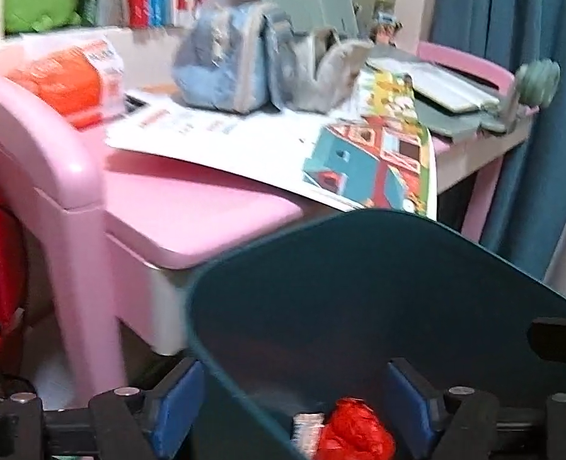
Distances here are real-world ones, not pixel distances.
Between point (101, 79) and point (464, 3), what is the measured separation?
0.980 metres

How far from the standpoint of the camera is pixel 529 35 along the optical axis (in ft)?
3.166

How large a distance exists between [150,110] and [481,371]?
0.352 metres

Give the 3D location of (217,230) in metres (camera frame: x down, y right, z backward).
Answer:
(0.000, -0.041, -0.294)

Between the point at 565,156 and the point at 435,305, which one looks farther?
the point at 565,156

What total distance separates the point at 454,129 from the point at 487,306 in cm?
31.7

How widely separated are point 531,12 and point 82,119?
3.350 feet

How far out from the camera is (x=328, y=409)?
40.4 cm

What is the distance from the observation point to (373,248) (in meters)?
0.334

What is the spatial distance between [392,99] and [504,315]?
35.7 centimetres

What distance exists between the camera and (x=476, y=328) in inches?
12.49

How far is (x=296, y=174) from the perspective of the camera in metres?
0.345

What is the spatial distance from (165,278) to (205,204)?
6.2 centimetres

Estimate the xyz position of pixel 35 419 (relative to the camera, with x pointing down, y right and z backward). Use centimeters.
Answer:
(3.6, -4.9, -7.9)

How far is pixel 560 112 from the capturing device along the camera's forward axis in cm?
97.2

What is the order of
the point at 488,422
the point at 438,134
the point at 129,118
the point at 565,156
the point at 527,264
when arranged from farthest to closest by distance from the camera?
the point at 527,264 → the point at 565,156 → the point at 438,134 → the point at 129,118 → the point at 488,422

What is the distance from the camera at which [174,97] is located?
44.9cm

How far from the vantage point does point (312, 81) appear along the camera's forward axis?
0.431 metres

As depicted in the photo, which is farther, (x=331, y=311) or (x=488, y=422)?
(x=331, y=311)

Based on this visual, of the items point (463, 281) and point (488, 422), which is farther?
point (463, 281)

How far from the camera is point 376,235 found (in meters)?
0.331

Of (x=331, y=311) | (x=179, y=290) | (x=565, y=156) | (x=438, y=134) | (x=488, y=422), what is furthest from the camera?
(x=565, y=156)

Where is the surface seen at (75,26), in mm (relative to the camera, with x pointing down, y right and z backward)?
(-266, -268, -532)
